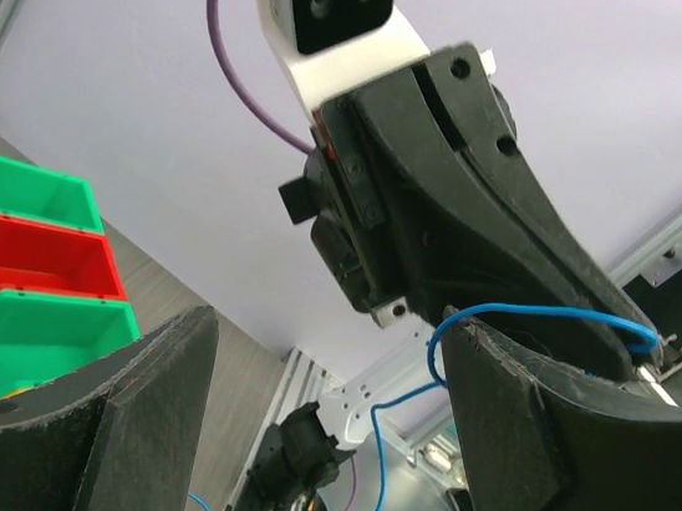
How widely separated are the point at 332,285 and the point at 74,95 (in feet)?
1.771

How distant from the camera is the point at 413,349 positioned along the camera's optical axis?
0.540 metres

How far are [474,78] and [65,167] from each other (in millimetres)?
865

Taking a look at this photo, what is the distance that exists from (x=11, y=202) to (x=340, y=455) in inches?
22.30

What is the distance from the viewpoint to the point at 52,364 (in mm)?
556

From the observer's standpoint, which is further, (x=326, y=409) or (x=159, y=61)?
(x=159, y=61)

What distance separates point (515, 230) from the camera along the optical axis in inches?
6.00

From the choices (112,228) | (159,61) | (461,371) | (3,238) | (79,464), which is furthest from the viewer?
(112,228)

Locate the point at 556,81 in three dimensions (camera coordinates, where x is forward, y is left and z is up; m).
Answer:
(0.702, -0.311, 0.251)

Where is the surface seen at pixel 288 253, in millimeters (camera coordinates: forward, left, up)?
(851, 92, 4)

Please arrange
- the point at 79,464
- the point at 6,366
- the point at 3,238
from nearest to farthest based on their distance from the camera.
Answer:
the point at 79,464 → the point at 6,366 → the point at 3,238

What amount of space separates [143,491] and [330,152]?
128 mm

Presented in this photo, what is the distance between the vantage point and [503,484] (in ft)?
0.316

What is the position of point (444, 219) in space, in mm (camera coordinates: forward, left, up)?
(179, -38, 13)

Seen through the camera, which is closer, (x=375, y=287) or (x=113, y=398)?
(x=113, y=398)

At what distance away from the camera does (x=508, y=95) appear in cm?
71.4

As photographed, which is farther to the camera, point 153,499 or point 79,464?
point 153,499

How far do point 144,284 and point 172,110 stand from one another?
28.6 cm

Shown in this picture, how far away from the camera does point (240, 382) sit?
2.489 ft

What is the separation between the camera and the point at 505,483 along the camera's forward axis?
0.095 metres

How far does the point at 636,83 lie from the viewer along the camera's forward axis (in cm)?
68.9

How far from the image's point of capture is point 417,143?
164 millimetres

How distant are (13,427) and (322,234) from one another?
0.916ft
